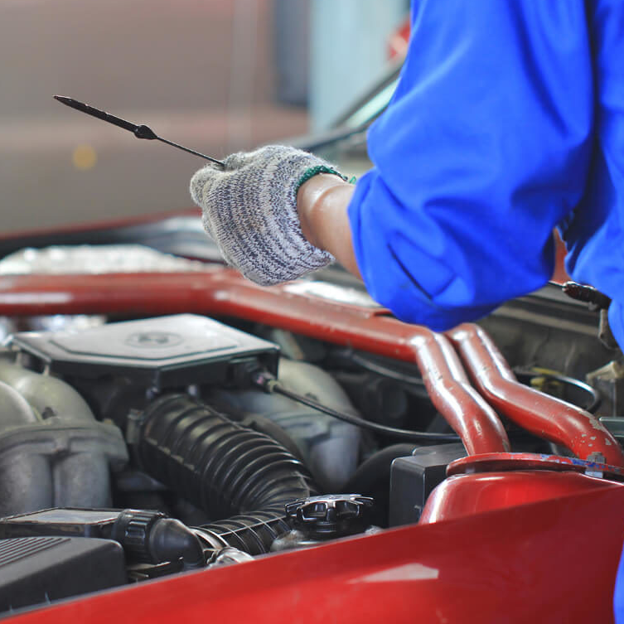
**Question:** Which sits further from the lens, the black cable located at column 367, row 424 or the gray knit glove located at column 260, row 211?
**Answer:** The black cable

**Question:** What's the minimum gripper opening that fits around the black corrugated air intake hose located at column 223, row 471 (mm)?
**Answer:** Roughly 99 millimeters

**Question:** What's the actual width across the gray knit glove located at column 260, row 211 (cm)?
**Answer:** Roughly 10.1 centimeters

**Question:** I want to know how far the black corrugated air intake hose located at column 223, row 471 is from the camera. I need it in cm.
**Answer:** Roughly 109.8 centimeters

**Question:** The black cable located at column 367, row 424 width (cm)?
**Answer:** Roughly 0.7 centimeters

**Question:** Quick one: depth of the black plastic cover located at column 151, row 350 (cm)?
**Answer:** Roughly 121.8 centimeters

